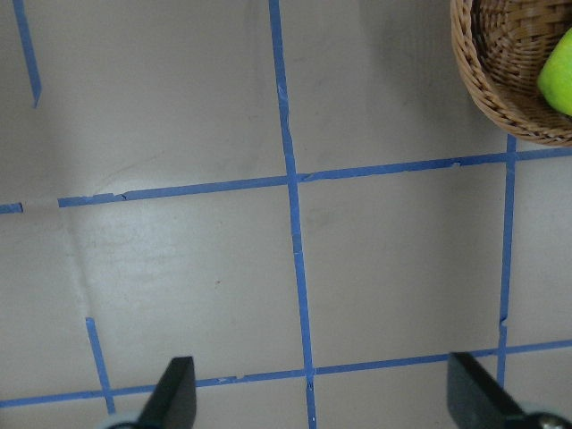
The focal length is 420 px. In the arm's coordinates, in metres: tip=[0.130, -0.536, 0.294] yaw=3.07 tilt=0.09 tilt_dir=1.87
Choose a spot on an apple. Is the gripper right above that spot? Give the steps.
Apple: pixel (555, 79)
Spot straight below the gripper: (290, 215)
Error right in the picture ≈ 0.232 m
Error up in the picture ≈ 0.129 m
Picture right, in the arm's axes = (cos(yaw), sin(yaw)) = (cos(3.07), sin(3.07)) = (-0.997, 0.072)
Picture up, in the arm's axes = (-sin(yaw), cos(yaw)) = (-0.072, -0.997)
Move = error right × picture right + error up × picture up = 0.232 × (-0.997, 0.072) + 0.129 × (-0.072, -0.997) = (-0.241, -0.112) m
Goal = tip + move = (0.130, -0.536) + (-0.241, -0.112) = (-0.111, -0.648) m
Length of the move = √((-0.241)² + (-0.112)²) = 0.266 m
Lined up (within 0.02 m)? 0.266 ≥ 0.02, so no
